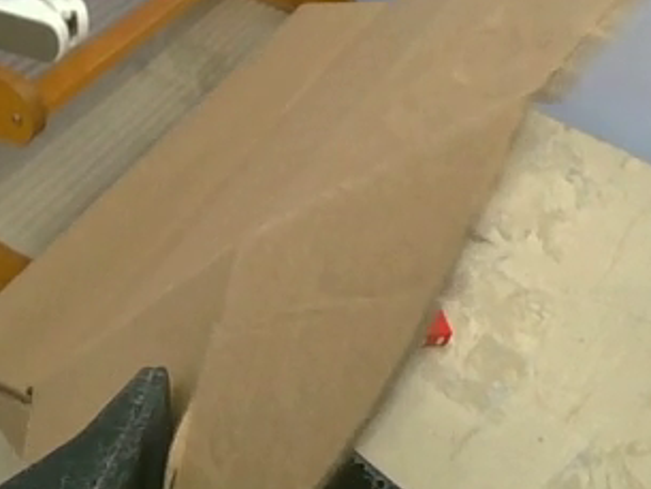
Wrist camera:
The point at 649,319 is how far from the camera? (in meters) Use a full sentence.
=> The point at 649,319 appears at a camera distance of 0.674 m.
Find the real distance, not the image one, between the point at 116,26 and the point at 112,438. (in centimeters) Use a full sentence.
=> distance from the point at 116,26 to the point at 112,438 is roughly 43.3 cm
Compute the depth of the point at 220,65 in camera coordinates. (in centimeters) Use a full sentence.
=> In camera coordinates, the point at 220,65 has a depth of 77.9 cm.
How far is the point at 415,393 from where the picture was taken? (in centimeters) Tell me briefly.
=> The depth of the point at 415,393 is 56.2 cm.
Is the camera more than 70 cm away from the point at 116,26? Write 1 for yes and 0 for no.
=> 0
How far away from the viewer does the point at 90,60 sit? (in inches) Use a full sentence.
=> The point at 90,60 lies at roughly 18.2 in from the camera.
